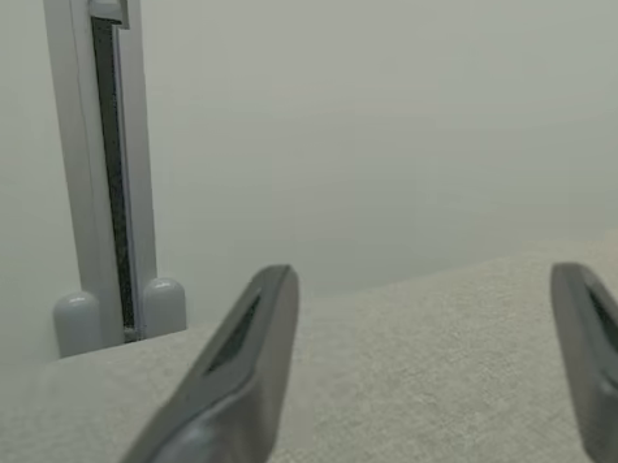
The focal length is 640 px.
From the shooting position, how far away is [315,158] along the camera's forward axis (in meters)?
0.659

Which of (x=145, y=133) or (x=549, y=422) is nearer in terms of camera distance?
(x=549, y=422)

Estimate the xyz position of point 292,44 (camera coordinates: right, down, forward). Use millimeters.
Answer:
(-13, -173, 607)

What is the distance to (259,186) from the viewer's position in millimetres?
648

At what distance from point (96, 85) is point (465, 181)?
0.408m

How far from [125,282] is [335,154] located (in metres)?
0.237

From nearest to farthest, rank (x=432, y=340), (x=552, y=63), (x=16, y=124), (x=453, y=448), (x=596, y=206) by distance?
(x=453, y=448) → (x=432, y=340) → (x=16, y=124) → (x=552, y=63) → (x=596, y=206)

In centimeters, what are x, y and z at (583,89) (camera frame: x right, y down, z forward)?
(35.3, -18.6, 77.8)

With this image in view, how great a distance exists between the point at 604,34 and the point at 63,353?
0.704 m

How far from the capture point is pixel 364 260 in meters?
0.736

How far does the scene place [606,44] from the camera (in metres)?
0.766

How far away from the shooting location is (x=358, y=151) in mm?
677

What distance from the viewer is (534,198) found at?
2.668 feet

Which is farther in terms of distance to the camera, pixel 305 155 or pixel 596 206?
pixel 596 206

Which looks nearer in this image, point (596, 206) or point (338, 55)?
point (338, 55)

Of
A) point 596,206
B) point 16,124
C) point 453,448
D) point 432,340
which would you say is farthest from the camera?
point 596,206

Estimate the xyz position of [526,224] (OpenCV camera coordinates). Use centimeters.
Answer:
(29.2, -0.9, 82.6)

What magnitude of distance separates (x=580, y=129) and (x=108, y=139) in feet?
1.878

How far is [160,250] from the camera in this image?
632 millimetres

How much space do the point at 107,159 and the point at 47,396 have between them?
0.335 meters

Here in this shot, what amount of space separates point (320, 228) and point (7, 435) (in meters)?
0.455

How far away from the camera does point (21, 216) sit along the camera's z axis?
1.874ft

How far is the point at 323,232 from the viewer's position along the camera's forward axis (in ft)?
2.288
